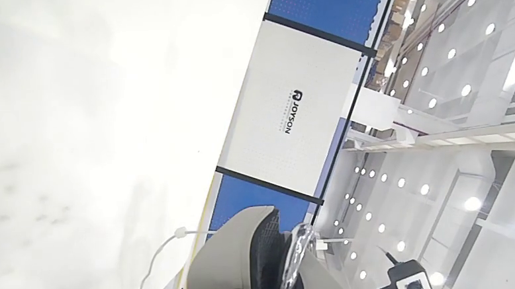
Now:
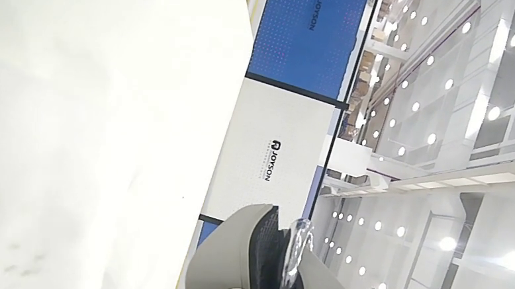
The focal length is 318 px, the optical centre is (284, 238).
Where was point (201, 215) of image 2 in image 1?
[218, 167]
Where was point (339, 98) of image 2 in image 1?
[367, 43]
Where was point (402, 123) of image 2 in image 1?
[435, 72]
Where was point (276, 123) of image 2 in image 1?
[298, 71]
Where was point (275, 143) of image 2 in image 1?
[297, 93]
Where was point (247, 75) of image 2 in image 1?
[267, 18]
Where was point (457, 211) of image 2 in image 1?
[487, 170]
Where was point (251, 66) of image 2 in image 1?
[272, 8]
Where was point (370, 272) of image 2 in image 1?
[389, 230]
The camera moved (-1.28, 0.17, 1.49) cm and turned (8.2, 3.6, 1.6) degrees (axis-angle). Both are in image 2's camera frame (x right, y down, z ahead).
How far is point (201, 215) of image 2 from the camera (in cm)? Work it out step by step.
Match in image 1: (218, 167)
Lens distortion: small
Without the rotation = (218, 167) rotated by (-8.2, -3.6, -1.6) degrees = (197, 215)
Disparity in x = 197 - 201 = -4 px, too small to triangulate
Depth ≈ 324.8 cm
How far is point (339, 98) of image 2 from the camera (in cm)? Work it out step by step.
Match in image 1: (367, 43)
Lens distortion: small
Without the rotation = (367, 43) rotated by (-8.2, -3.6, -1.6) degrees = (336, 101)
Disparity in x = 336 - 339 = -3 px, too small to triangulate
Depth ≈ 303.8 cm
